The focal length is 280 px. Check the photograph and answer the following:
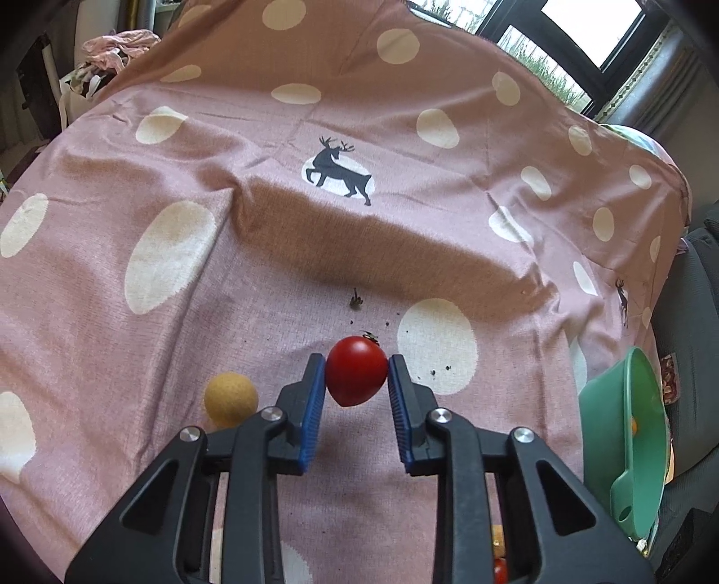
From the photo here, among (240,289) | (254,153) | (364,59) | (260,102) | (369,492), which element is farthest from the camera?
(364,59)

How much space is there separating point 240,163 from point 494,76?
0.44 meters

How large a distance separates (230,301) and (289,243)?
52 mm

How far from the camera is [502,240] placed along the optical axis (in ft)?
0.80

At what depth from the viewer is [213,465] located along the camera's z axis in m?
0.06

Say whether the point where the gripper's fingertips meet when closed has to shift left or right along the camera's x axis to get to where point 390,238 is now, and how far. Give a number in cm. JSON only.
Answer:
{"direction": "right", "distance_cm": 2.0}

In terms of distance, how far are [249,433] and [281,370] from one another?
0.07 meters

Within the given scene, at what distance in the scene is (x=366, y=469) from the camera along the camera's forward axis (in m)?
0.12

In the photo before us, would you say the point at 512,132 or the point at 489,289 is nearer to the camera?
the point at 489,289

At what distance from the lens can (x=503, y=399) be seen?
0.17 m

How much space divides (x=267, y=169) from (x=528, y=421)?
26.3 cm

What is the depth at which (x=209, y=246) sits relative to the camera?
0.415 feet

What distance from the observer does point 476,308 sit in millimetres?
203

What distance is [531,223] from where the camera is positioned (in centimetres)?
32.2

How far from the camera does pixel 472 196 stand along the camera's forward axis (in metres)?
0.29

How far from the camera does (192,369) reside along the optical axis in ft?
0.37

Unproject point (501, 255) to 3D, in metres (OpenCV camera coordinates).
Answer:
(0.118, -0.032, 0.209)

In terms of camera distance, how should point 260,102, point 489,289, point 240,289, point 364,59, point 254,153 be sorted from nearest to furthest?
point 240,289 → point 254,153 → point 489,289 → point 260,102 → point 364,59

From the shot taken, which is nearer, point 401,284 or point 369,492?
point 369,492

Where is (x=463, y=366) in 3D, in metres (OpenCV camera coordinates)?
(0.072, 0.051, 0.179)

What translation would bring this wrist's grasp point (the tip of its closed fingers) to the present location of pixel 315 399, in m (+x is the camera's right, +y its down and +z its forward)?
(-0.015, 0.002, -0.040)

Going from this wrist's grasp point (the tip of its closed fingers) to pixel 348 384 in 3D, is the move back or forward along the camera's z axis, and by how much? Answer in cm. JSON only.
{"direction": "back", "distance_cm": 2.1}

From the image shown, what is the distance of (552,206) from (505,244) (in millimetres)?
251

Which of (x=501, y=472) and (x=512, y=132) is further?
(x=512, y=132)

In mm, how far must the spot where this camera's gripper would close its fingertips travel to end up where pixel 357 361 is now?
22

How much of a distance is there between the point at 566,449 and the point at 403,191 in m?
0.27

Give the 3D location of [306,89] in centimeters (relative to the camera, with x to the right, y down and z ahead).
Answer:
(-7.4, -28.1, 29.9)
